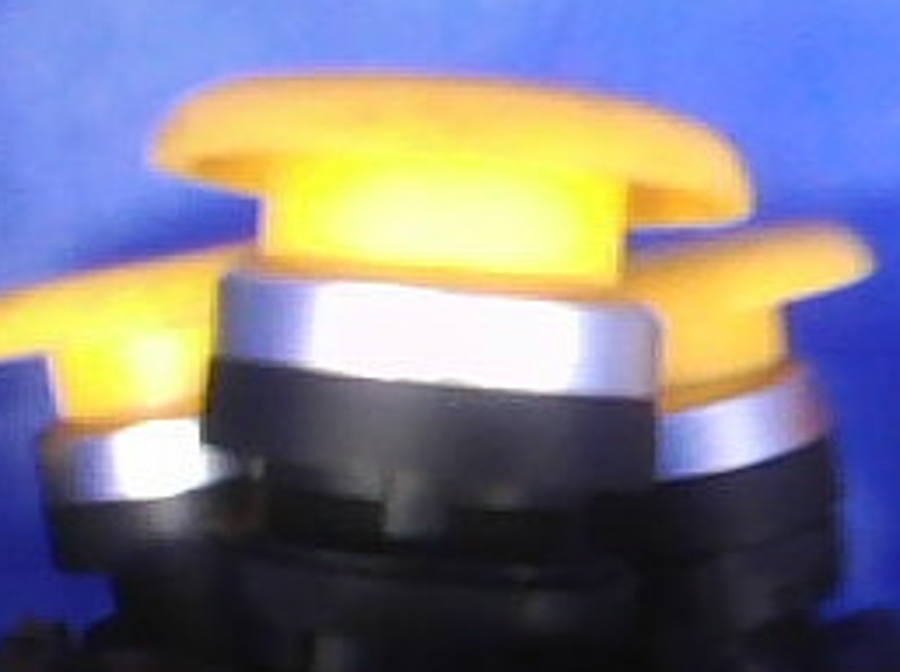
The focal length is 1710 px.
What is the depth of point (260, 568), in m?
0.107
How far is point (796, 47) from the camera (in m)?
0.164
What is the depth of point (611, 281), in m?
0.113
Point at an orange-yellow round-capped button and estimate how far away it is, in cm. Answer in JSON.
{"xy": [390, 176], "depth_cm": 10.7}
